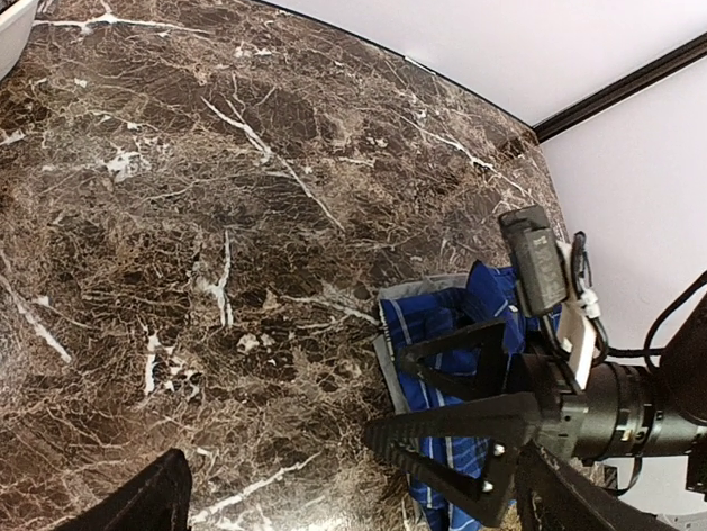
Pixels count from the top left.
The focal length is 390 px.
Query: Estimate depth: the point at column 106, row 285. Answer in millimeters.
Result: 212 mm
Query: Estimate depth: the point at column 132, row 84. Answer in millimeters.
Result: 255 mm
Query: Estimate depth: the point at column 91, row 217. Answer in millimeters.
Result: 216 mm
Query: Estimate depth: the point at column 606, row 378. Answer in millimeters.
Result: 172 mm
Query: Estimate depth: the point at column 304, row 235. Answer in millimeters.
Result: 311 mm
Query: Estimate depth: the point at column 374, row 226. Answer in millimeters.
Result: 361 mm
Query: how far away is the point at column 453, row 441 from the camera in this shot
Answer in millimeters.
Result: 243 mm
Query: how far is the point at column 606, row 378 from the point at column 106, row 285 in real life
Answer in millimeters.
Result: 303 mm
